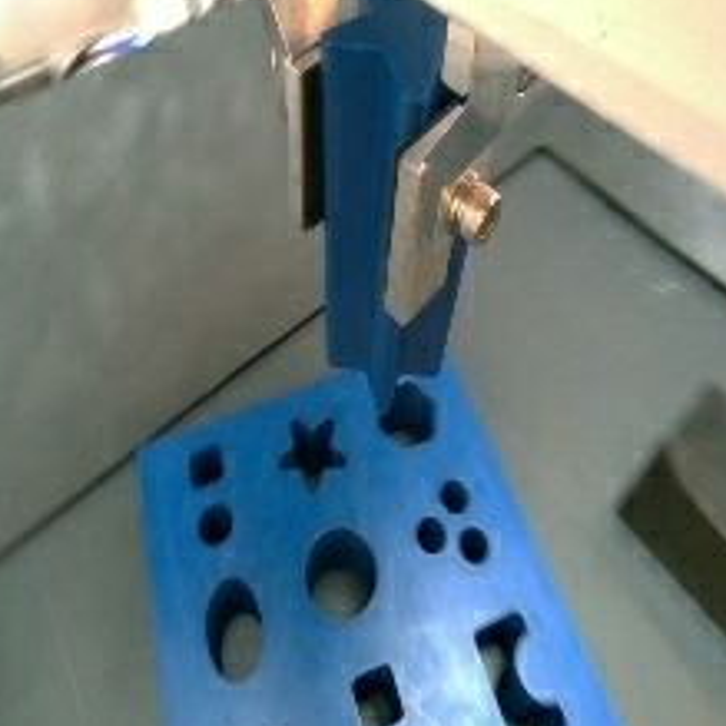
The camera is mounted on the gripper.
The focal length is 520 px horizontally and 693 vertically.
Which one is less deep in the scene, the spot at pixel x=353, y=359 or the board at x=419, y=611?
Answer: The spot at pixel x=353, y=359.
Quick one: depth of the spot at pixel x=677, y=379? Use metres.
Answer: About 0.453 m.
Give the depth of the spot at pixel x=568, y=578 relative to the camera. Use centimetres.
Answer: About 36.8 cm.
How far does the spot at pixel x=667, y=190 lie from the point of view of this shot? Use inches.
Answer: About 20.6 in.
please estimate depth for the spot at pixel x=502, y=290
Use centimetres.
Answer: About 49.6 cm.
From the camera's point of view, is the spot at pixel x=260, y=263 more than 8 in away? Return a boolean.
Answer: True
